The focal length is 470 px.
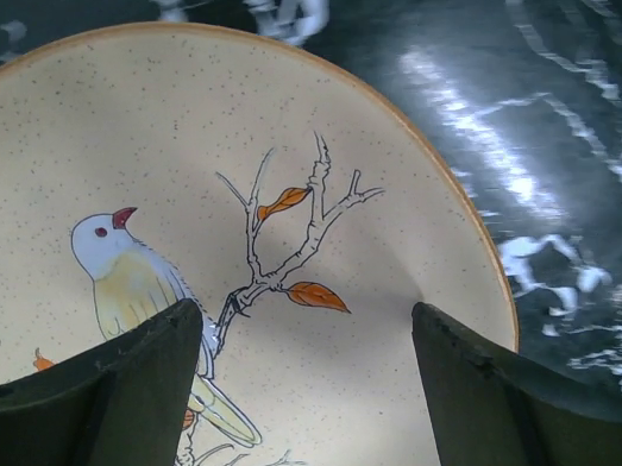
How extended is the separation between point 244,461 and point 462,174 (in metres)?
0.123

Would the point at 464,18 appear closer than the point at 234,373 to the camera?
Yes

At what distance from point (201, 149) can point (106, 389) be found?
67 millimetres

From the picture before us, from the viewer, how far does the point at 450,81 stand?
0.136 meters

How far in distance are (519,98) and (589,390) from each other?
0.092m

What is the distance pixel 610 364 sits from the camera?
17.7 cm

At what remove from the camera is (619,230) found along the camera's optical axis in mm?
155

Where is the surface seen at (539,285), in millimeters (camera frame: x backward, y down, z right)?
(-163, 19, 81)

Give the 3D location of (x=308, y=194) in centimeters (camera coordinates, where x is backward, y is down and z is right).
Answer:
(-12.9, -1.1, -0.1)

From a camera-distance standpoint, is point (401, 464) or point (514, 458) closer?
point (514, 458)

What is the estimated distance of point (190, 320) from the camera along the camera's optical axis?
13.2 centimetres

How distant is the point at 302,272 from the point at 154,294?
0.046 m

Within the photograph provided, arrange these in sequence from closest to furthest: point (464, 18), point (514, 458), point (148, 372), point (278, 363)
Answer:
point (514, 458) < point (148, 372) < point (464, 18) < point (278, 363)

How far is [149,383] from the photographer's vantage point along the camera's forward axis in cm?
9.8

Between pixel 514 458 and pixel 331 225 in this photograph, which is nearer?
pixel 514 458

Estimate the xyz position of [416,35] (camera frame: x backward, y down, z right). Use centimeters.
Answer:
(-13.2, -5.6, 3.0)

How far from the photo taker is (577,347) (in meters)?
0.174

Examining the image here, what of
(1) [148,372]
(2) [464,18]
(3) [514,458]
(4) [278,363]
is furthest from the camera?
(4) [278,363]

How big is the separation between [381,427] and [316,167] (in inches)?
3.58

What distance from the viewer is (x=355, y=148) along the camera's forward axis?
0.122m

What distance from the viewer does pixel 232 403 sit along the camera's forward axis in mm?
155

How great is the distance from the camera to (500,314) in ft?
0.445

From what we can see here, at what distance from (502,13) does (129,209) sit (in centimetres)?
11.8
